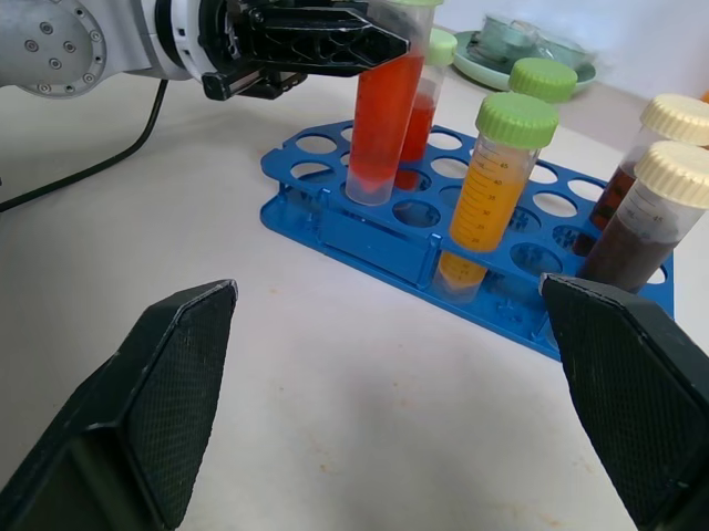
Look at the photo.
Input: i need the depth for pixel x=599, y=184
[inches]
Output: about 11.3 inches
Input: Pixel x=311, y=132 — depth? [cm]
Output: about 30.6 centimeters
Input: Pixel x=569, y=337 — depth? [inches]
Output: about 3.5 inches
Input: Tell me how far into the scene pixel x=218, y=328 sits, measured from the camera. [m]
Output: about 0.089 meters
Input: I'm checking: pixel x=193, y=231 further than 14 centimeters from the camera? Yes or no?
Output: yes
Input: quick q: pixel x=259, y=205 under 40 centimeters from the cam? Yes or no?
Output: yes
